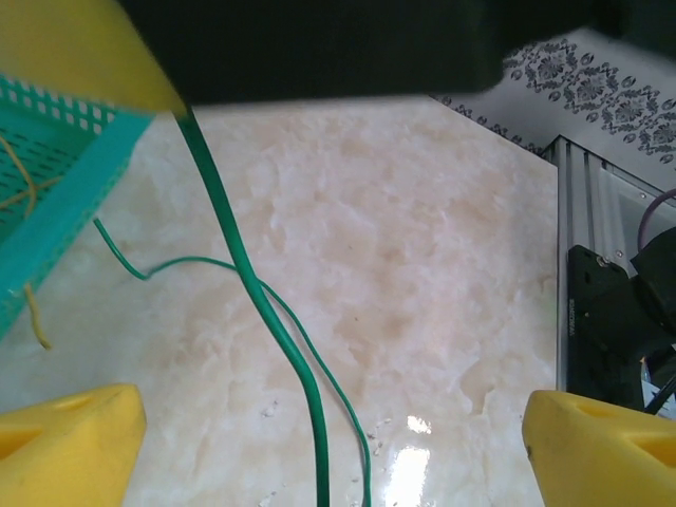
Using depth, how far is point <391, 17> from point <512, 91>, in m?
0.614 m

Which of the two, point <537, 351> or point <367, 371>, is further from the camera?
point <537, 351>

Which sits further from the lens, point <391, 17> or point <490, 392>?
point <490, 392>

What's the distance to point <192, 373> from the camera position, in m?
0.265 m

